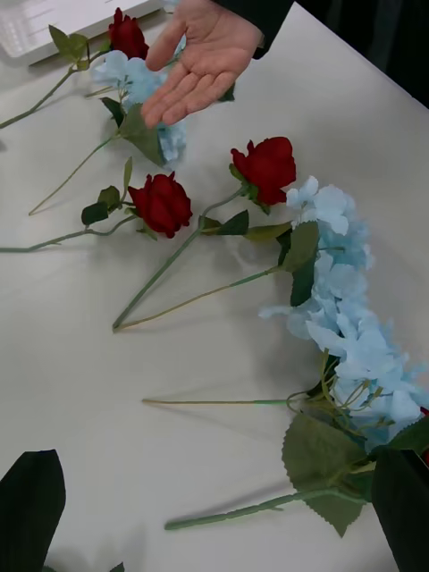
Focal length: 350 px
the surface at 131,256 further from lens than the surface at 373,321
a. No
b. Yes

b

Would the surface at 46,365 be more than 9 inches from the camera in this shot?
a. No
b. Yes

b

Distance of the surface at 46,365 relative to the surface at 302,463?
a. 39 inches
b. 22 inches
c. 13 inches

c

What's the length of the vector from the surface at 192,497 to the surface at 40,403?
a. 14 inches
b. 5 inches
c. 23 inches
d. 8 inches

d

